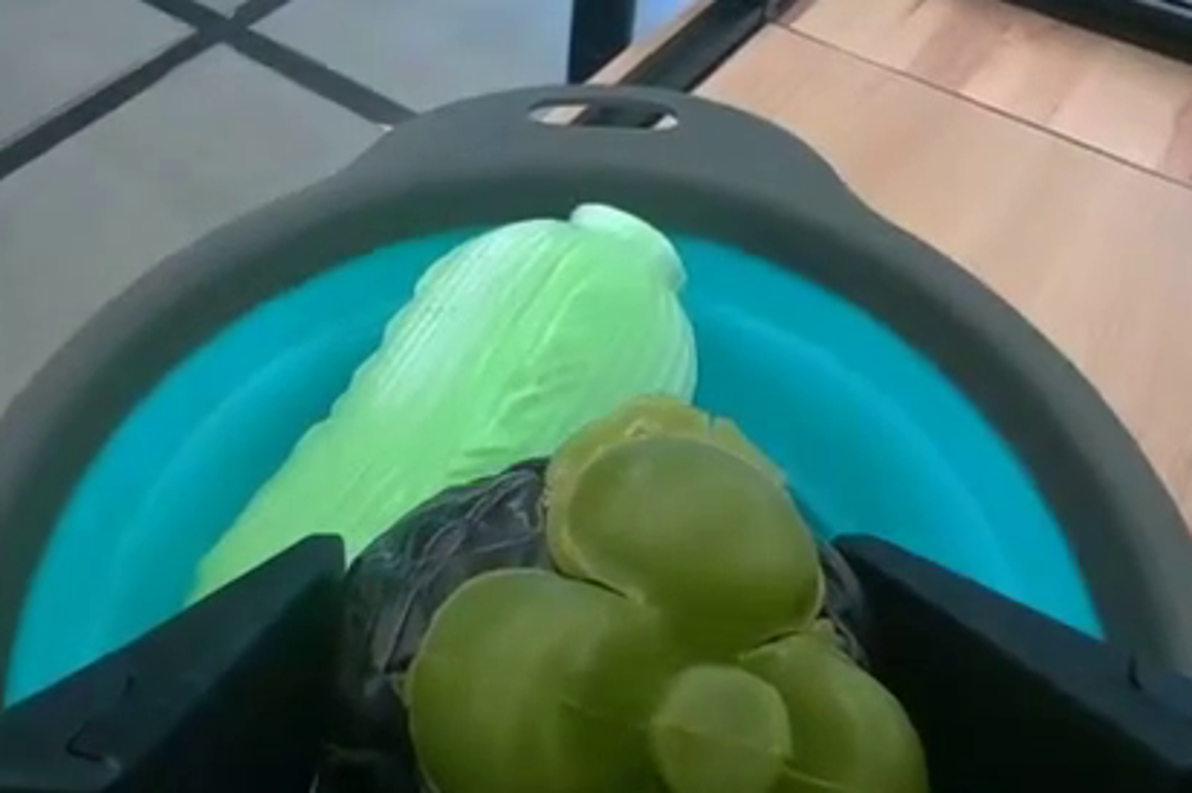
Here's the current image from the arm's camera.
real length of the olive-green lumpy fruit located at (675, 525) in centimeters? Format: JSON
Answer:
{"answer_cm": 2.3}
